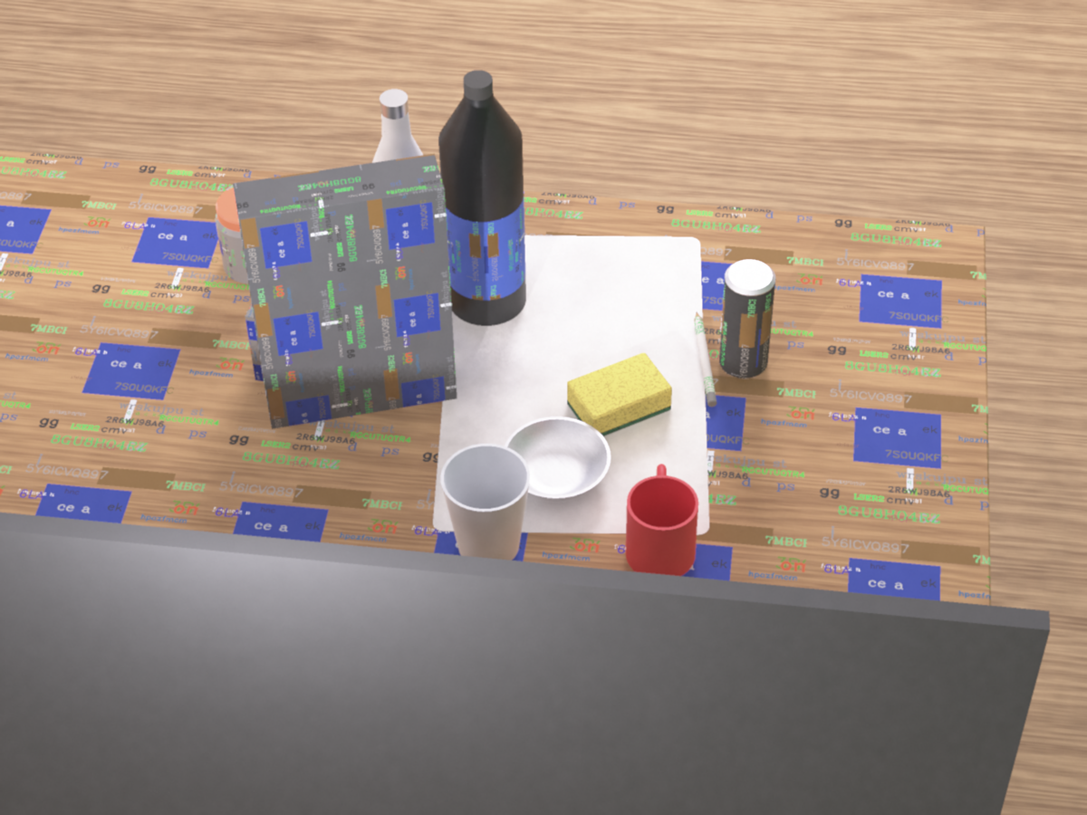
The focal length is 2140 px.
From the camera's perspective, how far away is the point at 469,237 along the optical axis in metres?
2.276

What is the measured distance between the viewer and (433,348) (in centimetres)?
223.1

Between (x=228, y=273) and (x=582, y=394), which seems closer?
(x=582, y=394)

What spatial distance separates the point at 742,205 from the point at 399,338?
4.544 ft

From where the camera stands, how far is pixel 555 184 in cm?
352.6

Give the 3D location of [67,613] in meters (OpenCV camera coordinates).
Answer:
(-0.430, 0.186, 1.929)

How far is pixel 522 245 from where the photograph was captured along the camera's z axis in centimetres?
232.0

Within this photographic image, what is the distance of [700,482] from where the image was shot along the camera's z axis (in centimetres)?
221.1

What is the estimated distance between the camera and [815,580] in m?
2.122

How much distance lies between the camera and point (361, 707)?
1.979m

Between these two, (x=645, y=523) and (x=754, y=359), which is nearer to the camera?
(x=645, y=523)

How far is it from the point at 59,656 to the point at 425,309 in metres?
0.511

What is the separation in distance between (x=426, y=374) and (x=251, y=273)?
0.245m

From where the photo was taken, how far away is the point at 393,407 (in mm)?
2284

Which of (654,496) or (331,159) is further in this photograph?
(331,159)

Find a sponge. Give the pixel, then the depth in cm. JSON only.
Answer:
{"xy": [620, 395], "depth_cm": 224.9}

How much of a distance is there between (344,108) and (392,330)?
154.1 centimetres

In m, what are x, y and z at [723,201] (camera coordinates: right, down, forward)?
(0.294, -0.337, 3.492)

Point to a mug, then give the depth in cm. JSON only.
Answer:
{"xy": [661, 525], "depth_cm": 216.6}
